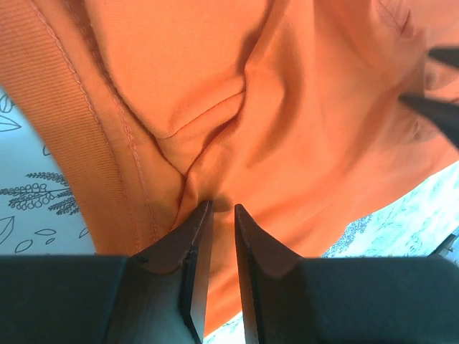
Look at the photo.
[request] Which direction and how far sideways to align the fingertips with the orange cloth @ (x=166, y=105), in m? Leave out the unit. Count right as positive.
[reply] -0.020
